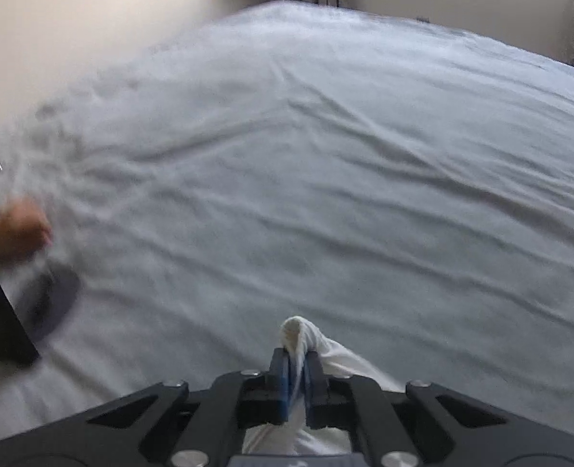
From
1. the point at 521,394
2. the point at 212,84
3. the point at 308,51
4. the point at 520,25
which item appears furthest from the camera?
the point at 520,25

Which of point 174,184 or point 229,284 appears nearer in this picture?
point 229,284

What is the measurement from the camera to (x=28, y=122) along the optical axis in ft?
1.951

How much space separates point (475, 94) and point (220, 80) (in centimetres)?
44.7

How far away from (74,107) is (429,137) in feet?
2.140

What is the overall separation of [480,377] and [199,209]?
0.260 m

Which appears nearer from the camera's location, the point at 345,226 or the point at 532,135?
the point at 345,226

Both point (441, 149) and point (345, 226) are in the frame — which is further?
point (441, 149)

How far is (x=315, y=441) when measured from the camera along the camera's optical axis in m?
0.153

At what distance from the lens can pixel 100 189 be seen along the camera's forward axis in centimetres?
36.4

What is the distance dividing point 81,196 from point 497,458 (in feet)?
1.381

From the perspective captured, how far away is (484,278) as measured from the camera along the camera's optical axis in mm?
237

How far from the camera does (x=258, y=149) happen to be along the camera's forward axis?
38.7 cm

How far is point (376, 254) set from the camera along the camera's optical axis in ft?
0.863

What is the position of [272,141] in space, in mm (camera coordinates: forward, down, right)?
(400, -105, -16)

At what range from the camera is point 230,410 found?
2.84 inches

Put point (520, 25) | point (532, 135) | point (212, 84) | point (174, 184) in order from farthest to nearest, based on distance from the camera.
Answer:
point (520, 25), point (212, 84), point (532, 135), point (174, 184)

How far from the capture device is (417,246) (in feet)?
0.872

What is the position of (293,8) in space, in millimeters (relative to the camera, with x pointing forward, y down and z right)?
(1238, -906, 21)

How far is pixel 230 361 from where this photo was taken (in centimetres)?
20.3

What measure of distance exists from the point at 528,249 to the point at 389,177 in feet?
0.485

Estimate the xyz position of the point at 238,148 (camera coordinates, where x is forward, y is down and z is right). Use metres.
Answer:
(0.394, -0.096, -0.055)

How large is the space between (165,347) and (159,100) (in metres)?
0.479
